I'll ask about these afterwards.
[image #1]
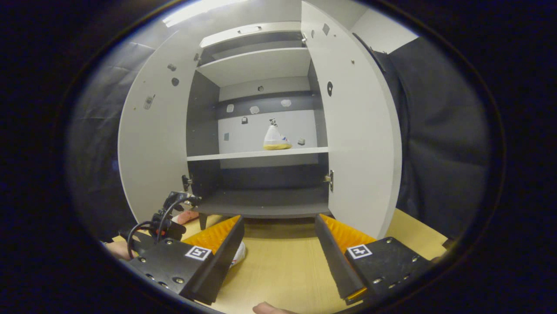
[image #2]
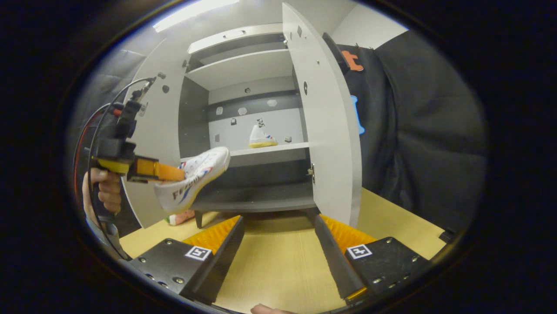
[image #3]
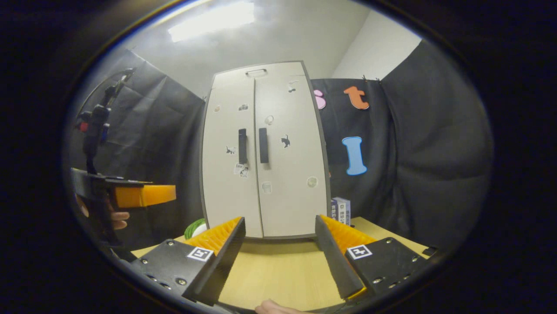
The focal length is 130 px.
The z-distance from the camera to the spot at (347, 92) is 791 millimetres.
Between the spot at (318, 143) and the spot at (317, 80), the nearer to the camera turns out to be the spot at (318, 143).
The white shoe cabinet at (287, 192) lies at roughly 414 millimetres from the camera.
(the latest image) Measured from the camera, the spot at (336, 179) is 850 millimetres away.
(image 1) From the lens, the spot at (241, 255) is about 276 millimetres away.
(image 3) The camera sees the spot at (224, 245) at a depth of 80 millimetres.
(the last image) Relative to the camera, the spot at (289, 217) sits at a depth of 402 millimetres.
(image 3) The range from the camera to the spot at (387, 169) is 727 millimetres.
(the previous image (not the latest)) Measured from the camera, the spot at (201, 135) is 539 millimetres away.
